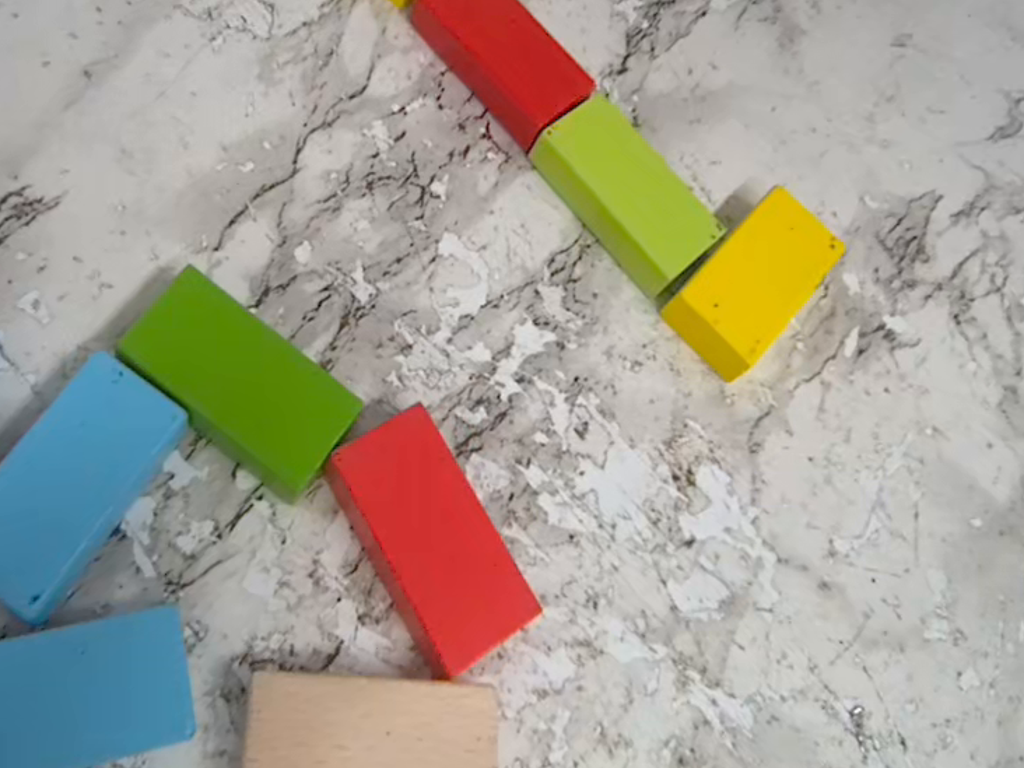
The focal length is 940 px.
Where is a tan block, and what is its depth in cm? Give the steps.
Position in the image: (370, 750)
Opposite edges: (241, 746), (498, 756)
Span in pixels = √((498 - 241)² + (756 - 746)²) = 257 px
True span ≈ 6.0 cm
Depth = focal length · true span / span in pixels = 940 · 6.0 / 257 = 21.9 cm
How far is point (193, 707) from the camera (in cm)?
21.4
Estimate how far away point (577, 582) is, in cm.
25.9
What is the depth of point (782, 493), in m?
0.28
